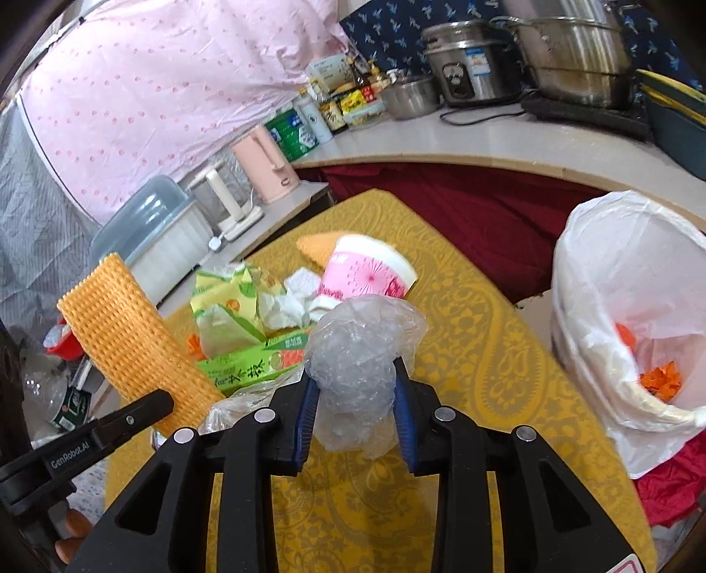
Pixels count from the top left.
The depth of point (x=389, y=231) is 358 mm.
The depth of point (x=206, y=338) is 240 mm.
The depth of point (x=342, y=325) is 94 mm.
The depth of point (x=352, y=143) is 714 mm.
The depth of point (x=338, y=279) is 245 mm.
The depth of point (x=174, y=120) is 634 mm.
